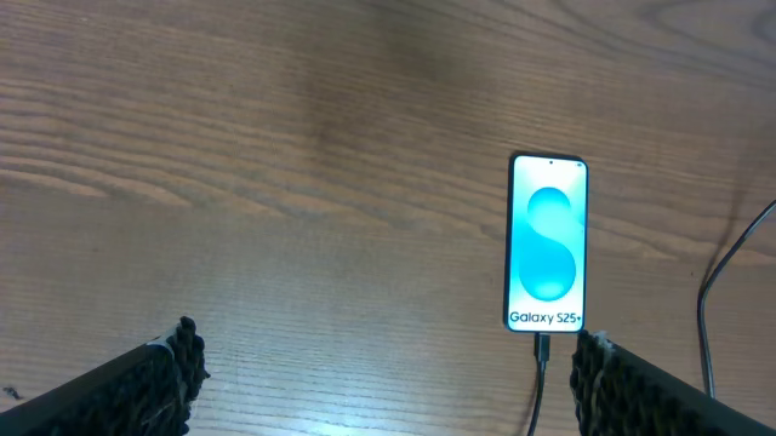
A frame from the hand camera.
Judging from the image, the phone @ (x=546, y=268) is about 0.158 metres long.
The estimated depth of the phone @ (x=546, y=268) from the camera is 0.351 metres.
